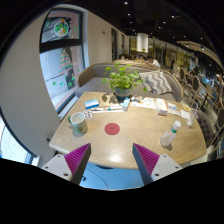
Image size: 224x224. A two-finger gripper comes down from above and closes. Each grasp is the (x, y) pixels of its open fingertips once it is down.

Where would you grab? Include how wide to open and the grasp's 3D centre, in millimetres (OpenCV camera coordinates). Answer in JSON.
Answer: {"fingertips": [[71, 125], [86, 119]], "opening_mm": 90, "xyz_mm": [-180, 60, 453]}

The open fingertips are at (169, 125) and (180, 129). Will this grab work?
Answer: Yes

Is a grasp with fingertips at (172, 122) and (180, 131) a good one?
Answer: Yes

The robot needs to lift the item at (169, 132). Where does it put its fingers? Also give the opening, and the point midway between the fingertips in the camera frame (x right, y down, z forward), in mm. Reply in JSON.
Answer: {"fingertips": [[168, 125], [181, 131]], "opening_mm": 80, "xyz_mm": [301, 81, 331]}

